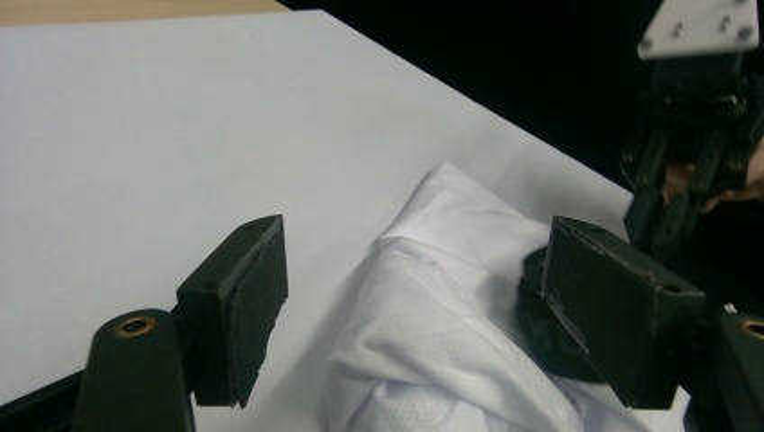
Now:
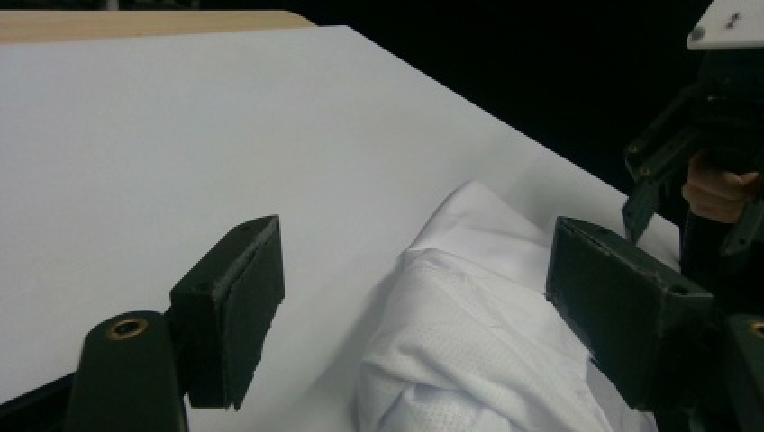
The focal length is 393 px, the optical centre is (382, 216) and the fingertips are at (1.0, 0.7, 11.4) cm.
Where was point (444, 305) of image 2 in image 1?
[414, 295]
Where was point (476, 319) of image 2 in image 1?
[448, 309]
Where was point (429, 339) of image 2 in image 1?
[398, 332]
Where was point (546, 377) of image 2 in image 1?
[521, 363]
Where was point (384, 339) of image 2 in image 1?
[351, 335]
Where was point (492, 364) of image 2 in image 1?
[465, 353]
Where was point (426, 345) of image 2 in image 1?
[395, 339]
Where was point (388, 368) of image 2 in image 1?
[354, 365]
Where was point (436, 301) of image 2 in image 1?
[407, 292]
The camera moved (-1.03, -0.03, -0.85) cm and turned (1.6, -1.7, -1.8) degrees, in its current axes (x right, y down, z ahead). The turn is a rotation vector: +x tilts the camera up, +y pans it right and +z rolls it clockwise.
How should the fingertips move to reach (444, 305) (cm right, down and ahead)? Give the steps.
Same point in image 1: (414, 295)
Lens distortion: small
With the camera's turn undone = (414, 295) rotated by (-1.6, 1.7, 1.8) degrees = (423, 308)
Parallax in x = 423 - 444 = -21 px
Pixels from centre = 423 - 382 = 41 px
Depth = (focal length * move right - pixels from centre * move ahead) / parallax = (393 * (-1.03) - 41 * (-0.85)) / (-21) = (-404.79 - (-34.85)) / (-21) = -369.94 / (-21) = 17.6 cm
Right of the camera = (x - centre x) * depth / focal length = (444 - 382) * 17.6 / 393 = 2.8 cm
Down from the camera = (y - centre y) * depth / focal length = (305 - 216) * 17.6 / 393 = 4.0 cm
From the fingertips = (right, down, depth) - fingertips = (2.8, 4.0, 17.6) - (1.0, 0.7, 11.4) = (1.8, 3.3, 6.2) cm
Between the fingers? no
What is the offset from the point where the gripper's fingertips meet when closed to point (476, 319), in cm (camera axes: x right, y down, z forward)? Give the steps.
Same point in image 1: (448, 309)
Lens distortion: small
With the camera's turn undone = (448, 309) rotated by (-1.6, 1.7, 1.8) degrees = (457, 323)
Parallax in x = 457 - 476 = -19 px
Pixels from centre = 457 - 382 = 75 px
Depth = (focal length * move right - pixels from centre * move ahead) / parallax = (393 * (-1.03) - 75 * (-0.85)) / (-19) = (-404.79 - (-63.75)) / (-19) = -341.04 / (-19) = 17.9 cm
Right of the camera = (x - centre x) * depth / focal length = (476 - 382) * 17.9 / 393 = 4.3 cm
Down from the camera = (y - centre y) * depth / focal length = (319 - 216) * 17.9 / 393 = 4.7 cm
From the fingertips = (right, down, depth) - fingertips = (4.3, 4.7, 17.9) - (1.0, 0.7, 11.4) = (3.3, 4.0, 6.5) cm
Between the fingers? no
